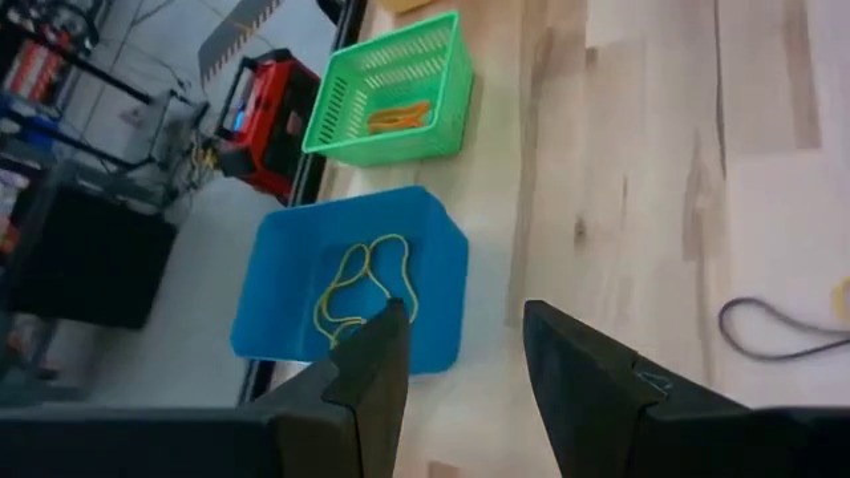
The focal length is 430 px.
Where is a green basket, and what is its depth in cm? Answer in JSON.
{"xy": [392, 92], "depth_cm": 44.0}
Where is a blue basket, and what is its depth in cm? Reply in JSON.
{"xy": [353, 287], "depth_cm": 38.4}
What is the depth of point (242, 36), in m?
2.747
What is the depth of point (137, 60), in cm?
363.4
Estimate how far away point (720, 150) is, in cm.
25.9
